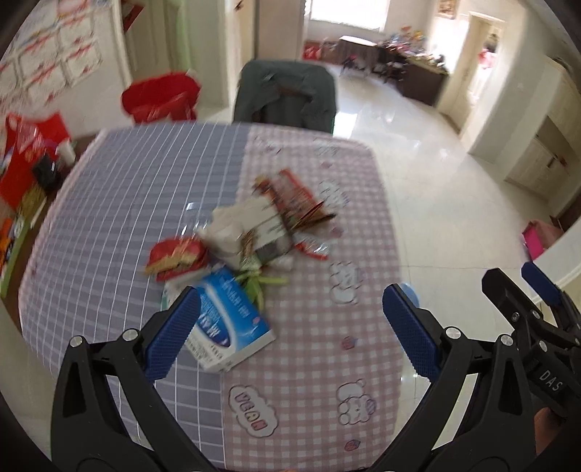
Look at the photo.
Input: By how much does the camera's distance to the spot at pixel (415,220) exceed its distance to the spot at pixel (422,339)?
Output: Roughly 134.4 centimetres
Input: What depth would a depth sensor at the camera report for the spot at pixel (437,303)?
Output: Roughly 106.9 centimetres
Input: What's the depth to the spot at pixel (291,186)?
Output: Roughly 48.0 centimetres
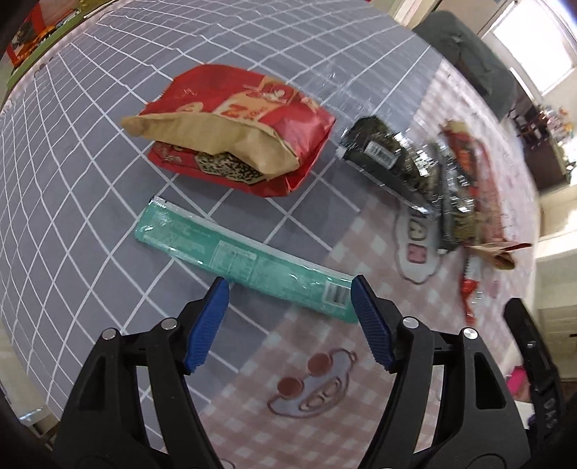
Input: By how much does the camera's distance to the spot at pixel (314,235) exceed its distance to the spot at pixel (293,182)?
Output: Roughly 4.9 centimetres
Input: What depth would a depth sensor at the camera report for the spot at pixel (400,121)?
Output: Roughly 18.8 centimetres
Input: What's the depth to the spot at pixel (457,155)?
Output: Roughly 18.5 centimetres
